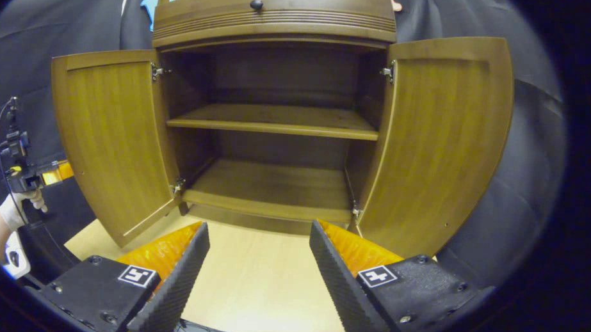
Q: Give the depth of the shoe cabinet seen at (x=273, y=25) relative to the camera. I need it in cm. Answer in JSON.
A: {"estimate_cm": 30.5}
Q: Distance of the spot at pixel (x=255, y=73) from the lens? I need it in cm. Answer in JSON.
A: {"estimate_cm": 63.2}
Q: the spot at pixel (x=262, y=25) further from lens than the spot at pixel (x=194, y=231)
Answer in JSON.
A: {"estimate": true}
